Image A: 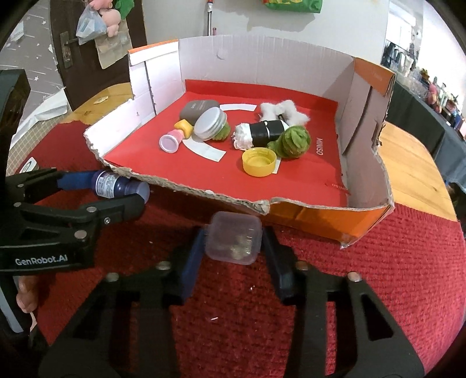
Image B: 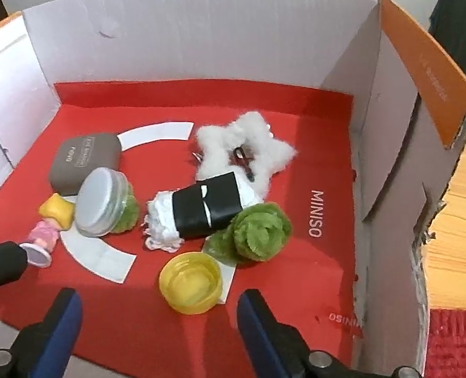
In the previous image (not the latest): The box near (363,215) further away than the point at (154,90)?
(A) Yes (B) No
B
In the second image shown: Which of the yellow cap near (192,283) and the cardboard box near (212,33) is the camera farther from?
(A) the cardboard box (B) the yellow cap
A
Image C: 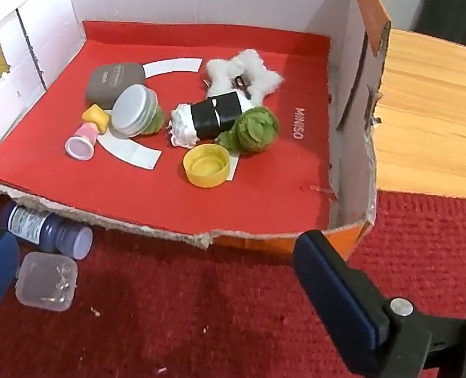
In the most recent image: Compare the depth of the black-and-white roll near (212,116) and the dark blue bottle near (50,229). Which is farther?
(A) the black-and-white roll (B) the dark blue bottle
A
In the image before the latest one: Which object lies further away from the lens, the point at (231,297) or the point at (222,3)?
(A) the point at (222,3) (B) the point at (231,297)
A
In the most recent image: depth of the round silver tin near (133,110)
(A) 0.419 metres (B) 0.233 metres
B
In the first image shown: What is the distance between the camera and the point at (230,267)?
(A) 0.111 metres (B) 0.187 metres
A
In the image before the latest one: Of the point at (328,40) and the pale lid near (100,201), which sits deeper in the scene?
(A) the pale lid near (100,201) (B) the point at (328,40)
B
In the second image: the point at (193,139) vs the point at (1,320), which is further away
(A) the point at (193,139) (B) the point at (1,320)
A
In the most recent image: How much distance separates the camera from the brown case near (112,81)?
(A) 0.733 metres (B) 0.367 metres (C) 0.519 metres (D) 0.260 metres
D
